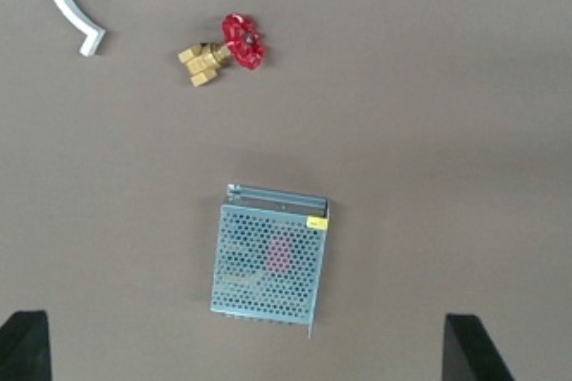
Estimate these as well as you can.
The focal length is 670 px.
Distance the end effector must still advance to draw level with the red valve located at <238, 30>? about 42.3 cm
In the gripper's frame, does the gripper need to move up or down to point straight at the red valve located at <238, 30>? up
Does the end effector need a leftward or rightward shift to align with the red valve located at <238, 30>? left
